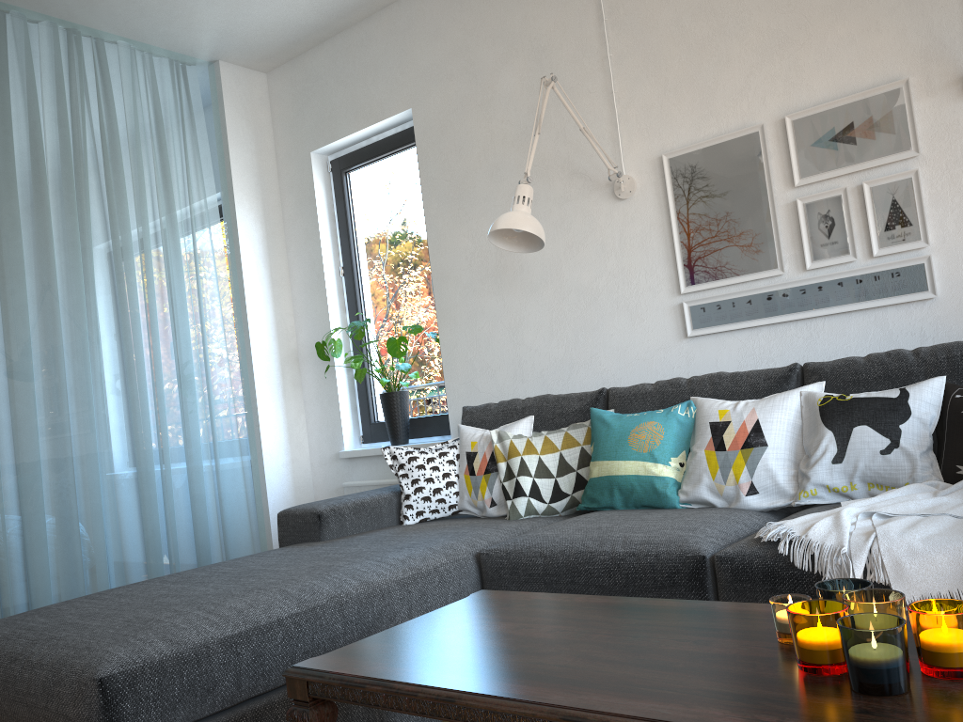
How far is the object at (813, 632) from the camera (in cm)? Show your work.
Opposite edges: (817, 599), (816, 674)
True size ~ 10.1 cm
Apparent size = sqrt((817 - 816)**2 + (674 - 599)**2) = 75 px
Focal length ~ 830 px
Distance from the camera = focal length * true size / apparent size = 830 * 10.1 / 75 = 111.8 cm
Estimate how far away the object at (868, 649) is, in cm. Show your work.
Opposite edges: (872, 612), (872, 695)
True size ~ 10.2 cm
Apparent size = 695 - 612 = 83 px
Distance from the camera = focal length * true size / apparent size = 830 * 10.2 / 83 = 102.0 cm
